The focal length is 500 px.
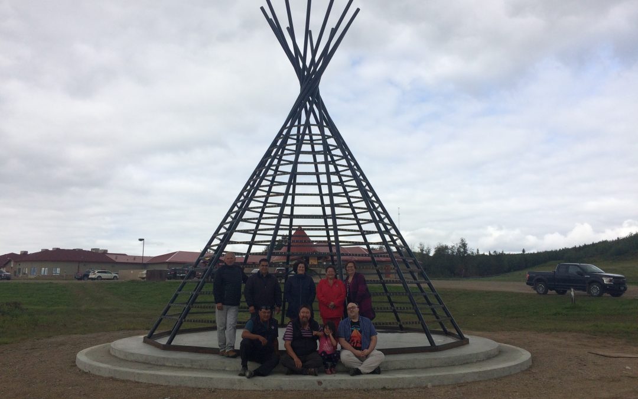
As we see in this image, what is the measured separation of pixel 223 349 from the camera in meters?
7.60

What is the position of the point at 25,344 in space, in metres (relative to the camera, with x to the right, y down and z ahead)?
(-6.63, 3.27, 11.23)

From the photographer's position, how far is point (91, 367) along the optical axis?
767cm

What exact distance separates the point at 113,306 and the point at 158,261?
39.2 metres

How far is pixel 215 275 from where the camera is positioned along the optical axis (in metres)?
7.66

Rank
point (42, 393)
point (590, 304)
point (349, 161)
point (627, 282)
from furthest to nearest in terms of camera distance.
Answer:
1. point (627, 282)
2. point (590, 304)
3. point (349, 161)
4. point (42, 393)

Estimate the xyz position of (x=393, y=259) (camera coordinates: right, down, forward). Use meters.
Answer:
(1.24, 1.00, 8.32)

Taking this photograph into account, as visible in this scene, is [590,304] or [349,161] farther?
[590,304]

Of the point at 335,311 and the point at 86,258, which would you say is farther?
the point at 86,258

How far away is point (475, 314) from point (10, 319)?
53.6 feet

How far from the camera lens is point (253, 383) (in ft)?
21.5

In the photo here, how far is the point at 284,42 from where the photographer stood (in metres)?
10.5

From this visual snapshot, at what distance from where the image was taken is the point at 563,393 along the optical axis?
6383 mm

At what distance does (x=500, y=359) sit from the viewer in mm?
8141

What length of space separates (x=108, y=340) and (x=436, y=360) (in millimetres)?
7772

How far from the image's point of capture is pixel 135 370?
7.16m

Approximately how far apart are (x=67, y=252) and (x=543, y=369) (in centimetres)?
5928

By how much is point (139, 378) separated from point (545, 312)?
607 inches

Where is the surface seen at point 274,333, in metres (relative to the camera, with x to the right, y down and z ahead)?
(-0.64, 1.92, 7.14)

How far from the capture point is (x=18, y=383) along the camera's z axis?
7129 millimetres

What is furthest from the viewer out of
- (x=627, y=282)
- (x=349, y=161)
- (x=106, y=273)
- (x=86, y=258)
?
(x=86, y=258)

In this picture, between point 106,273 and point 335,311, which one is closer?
point 335,311

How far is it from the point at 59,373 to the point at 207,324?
1123cm
